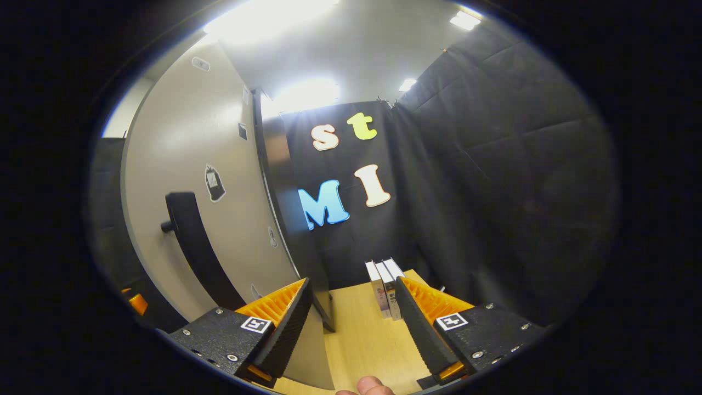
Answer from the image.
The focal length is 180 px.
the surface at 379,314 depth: 21 inches.
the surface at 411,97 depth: 33 inches.
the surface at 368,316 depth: 21 inches.
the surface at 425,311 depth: 3 inches.
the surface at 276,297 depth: 4 inches.
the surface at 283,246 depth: 15 inches.
